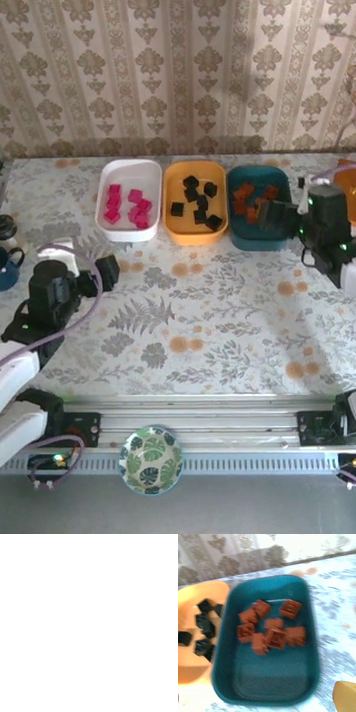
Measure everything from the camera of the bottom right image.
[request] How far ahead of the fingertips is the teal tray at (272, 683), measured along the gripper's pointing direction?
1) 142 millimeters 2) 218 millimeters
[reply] 1
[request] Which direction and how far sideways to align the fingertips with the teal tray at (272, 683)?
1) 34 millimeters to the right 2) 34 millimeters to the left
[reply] 1
